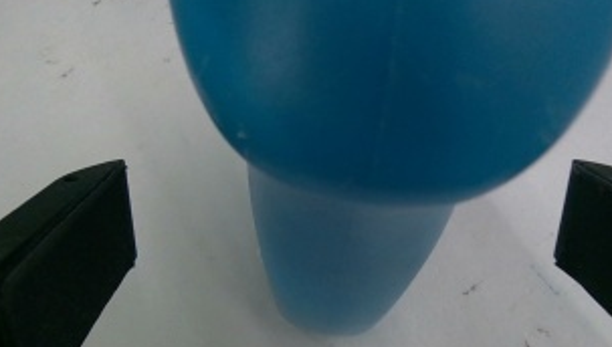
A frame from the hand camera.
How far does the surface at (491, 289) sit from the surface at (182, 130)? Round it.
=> About 15 centimetres.
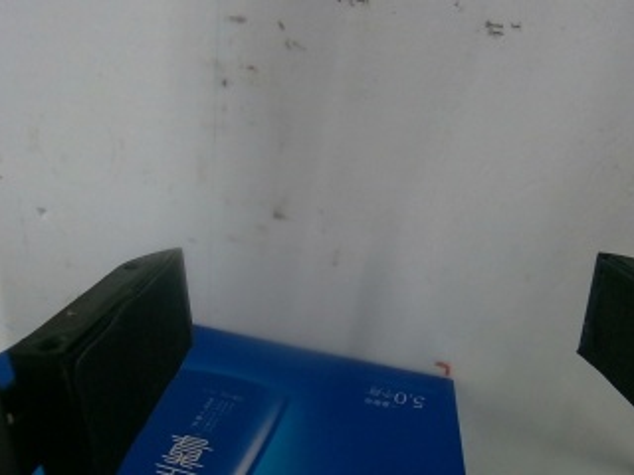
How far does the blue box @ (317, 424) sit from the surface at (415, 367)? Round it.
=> About 8 centimetres.
